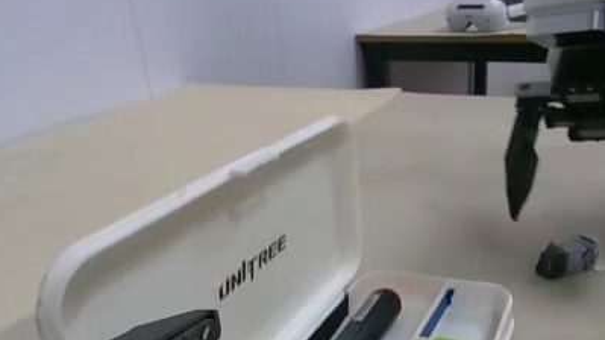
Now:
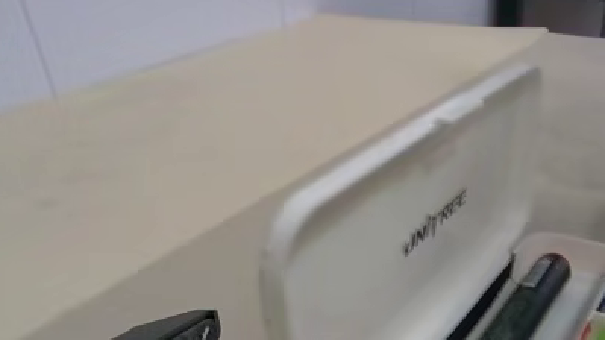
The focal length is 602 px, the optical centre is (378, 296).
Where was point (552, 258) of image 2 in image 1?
[381, 293]
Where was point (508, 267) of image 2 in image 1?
[343, 305]
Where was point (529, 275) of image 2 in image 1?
[361, 310]
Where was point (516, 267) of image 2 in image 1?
[351, 304]
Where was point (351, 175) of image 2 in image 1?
[133, 225]
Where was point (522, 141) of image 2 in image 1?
[344, 189]
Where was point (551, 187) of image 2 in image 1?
[392, 230]
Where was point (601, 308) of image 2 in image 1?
[423, 333]
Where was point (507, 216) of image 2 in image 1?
[340, 258]
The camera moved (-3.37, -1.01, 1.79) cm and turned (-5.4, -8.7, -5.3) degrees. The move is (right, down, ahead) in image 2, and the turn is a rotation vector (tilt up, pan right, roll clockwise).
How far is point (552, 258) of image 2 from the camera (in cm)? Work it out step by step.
Match in image 1: (381, 293)
Lens distortion: small
With the camera's turn undone = (381, 293) rotated by (5.4, 8.7, 5.3) degrees = (476, 240)
Shift in x = 476 - 552 = -76 px
Pixels from centre = 476 - 378 = 98 px
Depth = (focal length * move right - pixels from centre * move ahead) / shift = (602 * (-3.37) - 98 * 1.79) / (-76) = (-2028.74 - 175.42) / (-76) = -2204.16 / (-76) = 29.0 cm
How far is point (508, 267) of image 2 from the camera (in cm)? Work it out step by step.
Match in image 1: (343, 305)
Lens distortion: small
With the camera's turn undone = (343, 305) rotated by (5.4, 8.7, 5.3) degrees = (437, 249)
Shift in x = 437 - 508 = -71 px
Pixels from centre = 437 - 378 = 59 px
Depth = (focal length * move right - pixels from centre * move ahead) / shift = (602 * (-3.37) - 59 * 1.79) / (-71) = (-2028.74 - 105.61) / (-71) = -2134.35 / (-71) = 30.1 cm
